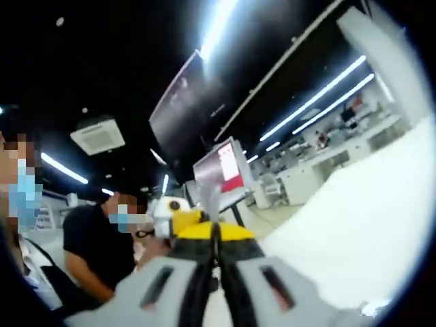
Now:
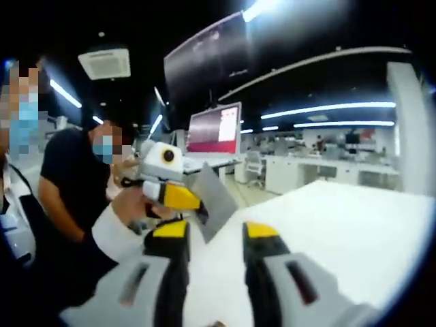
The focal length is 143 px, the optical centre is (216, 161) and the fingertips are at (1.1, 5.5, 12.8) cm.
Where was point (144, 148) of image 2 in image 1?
[153, 205]
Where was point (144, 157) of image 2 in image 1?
[153, 212]
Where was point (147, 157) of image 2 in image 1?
[155, 211]
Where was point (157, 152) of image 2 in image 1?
[164, 205]
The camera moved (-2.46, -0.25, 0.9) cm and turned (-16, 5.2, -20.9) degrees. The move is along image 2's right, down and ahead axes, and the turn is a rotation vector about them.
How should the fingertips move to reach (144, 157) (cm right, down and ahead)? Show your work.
Same point in image 1: (153, 212)
Lens distortion: too large to triangulate
Estimated depth ≈ 23.8 cm
Right of the camera ≈ -13.3 cm
Down from the camera ≈ -0.8 cm
Offset = (right, down, depth) − fingertips = (-13.3, -0.8, 23.8) − (1.1, 5.5, 12.8) = (-14.4, -6.3, 11.0) cm
Between the fingers? no
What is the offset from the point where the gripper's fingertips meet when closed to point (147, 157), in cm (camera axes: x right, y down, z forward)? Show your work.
Same point in image 1: (155, 211)
Lens distortion: too large to triangulate
Estimated depth ≈ 22.4 cm
Right of the camera ≈ -11.8 cm
Down from the camera ≈ -0.8 cm
Offset = (right, down, depth) − fingertips = (-11.8, -0.8, 22.4) − (1.1, 5.5, 12.8) = (-12.9, -6.3, 9.6) cm
Between the fingers? no
